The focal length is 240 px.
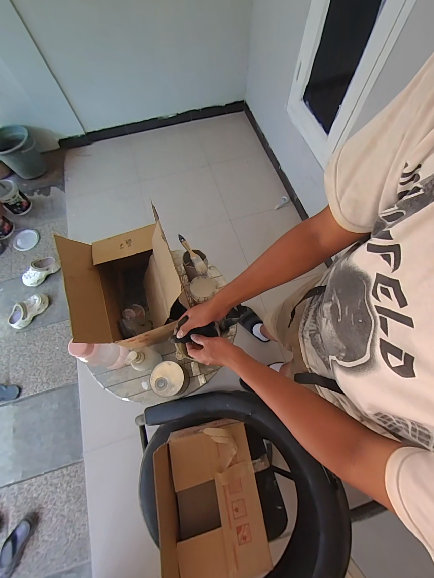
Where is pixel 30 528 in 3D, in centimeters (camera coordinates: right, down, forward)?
(-94.4, 121.1, 120.3)

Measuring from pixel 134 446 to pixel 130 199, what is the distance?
71.89 inches

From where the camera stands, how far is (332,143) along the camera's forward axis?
4.348 feet

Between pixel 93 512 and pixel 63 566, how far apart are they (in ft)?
0.798

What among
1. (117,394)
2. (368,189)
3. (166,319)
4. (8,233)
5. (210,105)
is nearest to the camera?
(368,189)

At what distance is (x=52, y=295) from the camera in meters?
1.691

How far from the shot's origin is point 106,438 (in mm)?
1315

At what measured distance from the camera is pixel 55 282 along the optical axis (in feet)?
5.690

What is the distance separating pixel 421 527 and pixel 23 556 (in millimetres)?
1841

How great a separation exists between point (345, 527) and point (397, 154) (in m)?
0.802

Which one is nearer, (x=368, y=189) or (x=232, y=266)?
(x=368, y=189)

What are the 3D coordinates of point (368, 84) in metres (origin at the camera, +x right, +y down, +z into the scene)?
(0.652, -0.878, 1.023)

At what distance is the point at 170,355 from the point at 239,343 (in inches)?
29.12

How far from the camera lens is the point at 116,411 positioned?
4.480 feet

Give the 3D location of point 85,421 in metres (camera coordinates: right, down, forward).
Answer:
(-0.729, 0.735, 1.322)

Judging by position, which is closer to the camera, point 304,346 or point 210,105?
point 304,346

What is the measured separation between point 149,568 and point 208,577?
2.703 ft

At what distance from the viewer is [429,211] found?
0.188 metres

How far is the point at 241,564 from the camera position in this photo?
0.644m

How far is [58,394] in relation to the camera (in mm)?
1440

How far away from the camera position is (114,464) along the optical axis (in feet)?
4.227

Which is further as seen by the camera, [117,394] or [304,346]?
[117,394]

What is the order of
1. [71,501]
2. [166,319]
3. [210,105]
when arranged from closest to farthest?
[166,319], [71,501], [210,105]
